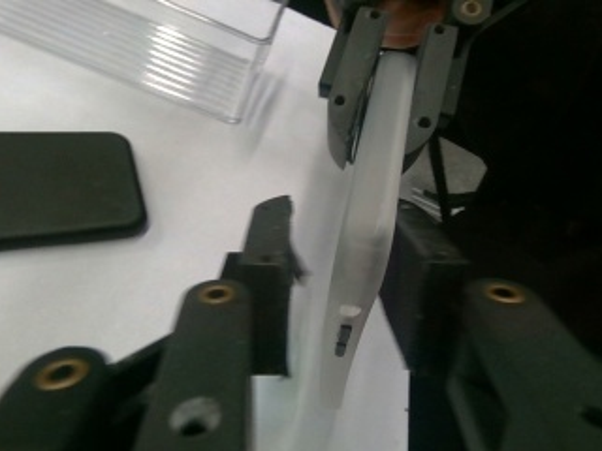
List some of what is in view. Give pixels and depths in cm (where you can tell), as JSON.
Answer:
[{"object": "ribbed clear tray", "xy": [128, 42]}, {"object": "phone", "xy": [364, 151]}, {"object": "black case", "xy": [15, 188], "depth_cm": 21.3}]

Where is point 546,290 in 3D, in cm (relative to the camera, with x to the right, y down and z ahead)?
(17.9, 4.7, 30.1)

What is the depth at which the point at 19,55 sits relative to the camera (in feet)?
0.921

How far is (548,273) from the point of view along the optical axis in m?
0.305

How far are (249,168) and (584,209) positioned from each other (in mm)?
266

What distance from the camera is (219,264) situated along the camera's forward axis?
0.242m

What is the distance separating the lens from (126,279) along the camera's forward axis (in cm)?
21.6

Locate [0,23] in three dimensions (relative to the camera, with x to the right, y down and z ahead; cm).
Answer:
(-21.9, -14.8, 29.1)

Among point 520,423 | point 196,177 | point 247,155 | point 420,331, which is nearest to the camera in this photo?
point 520,423

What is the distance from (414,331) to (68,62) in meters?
0.319

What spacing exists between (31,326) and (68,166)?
9.4 cm

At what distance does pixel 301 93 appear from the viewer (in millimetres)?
378

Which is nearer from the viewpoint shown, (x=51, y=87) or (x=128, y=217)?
(x=128, y=217)

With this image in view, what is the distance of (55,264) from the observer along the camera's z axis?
0.207 metres

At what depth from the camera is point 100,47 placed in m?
0.314

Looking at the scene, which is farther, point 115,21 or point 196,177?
point 115,21

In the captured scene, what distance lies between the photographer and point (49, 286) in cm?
19.9

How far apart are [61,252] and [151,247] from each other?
0.046 metres
